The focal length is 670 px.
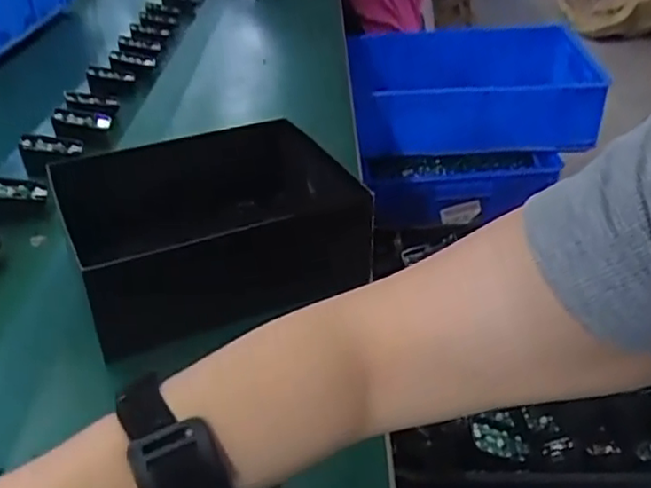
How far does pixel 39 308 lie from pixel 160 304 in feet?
0.487

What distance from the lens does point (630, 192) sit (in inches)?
9.83

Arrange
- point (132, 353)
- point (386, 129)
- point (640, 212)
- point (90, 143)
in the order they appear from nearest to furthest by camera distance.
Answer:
1. point (640, 212)
2. point (132, 353)
3. point (90, 143)
4. point (386, 129)

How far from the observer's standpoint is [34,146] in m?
0.747

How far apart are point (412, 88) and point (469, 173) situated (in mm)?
186

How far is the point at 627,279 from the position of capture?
25.0cm

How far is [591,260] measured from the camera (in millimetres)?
257

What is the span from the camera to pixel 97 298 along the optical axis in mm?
465

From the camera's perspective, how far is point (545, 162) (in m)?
1.181

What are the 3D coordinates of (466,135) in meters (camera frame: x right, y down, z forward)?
(0.261, -0.202, 1.240)

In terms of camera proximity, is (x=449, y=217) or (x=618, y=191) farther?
(x=449, y=217)

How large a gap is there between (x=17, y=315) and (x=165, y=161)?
181 millimetres

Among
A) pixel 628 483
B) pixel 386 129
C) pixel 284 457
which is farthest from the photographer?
pixel 386 129

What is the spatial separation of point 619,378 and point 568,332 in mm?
39

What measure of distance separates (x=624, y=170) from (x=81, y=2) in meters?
1.387

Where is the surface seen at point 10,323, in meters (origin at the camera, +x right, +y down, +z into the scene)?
(-0.263, 0.066, 0.557)

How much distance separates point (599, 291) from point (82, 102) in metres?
0.731

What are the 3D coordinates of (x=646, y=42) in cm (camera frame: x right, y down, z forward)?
(102.5, -64.5, 213.7)

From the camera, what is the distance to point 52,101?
809 millimetres

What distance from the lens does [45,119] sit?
78.6cm

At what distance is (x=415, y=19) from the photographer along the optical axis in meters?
1.491

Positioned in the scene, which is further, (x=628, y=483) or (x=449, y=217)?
(x=449, y=217)
